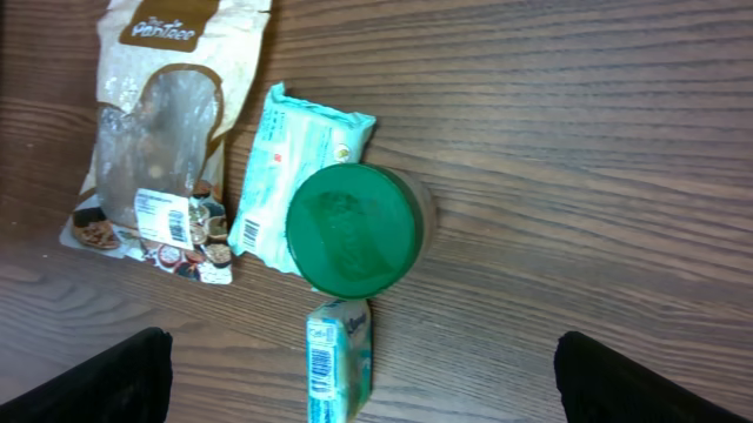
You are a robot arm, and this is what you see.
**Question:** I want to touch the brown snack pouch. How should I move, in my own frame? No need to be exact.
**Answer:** Left by 0.14 metres / up by 0.07 metres / forward by 0.22 metres.

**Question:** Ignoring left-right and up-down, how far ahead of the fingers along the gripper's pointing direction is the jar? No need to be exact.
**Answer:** 0.09 metres.

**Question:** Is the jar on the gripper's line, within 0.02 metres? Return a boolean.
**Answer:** True

